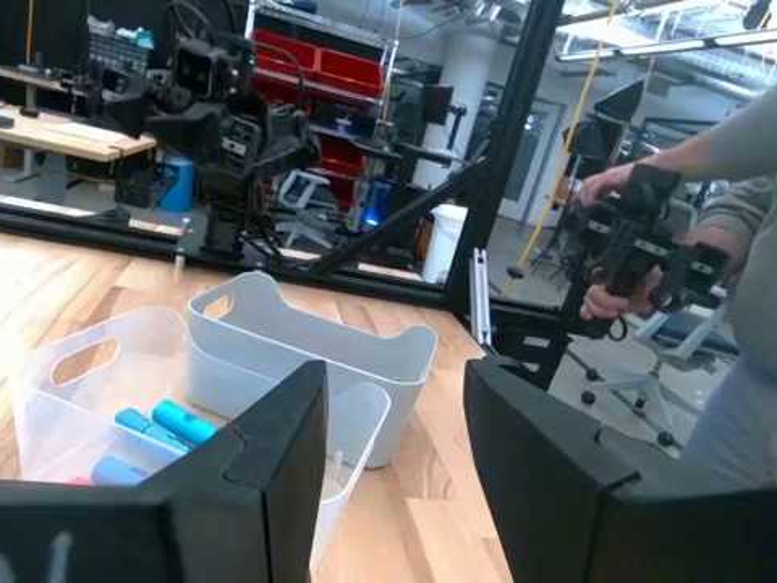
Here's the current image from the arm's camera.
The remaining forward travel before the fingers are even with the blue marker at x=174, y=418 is 19 cm.
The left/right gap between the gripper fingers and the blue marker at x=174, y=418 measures 13 cm left.
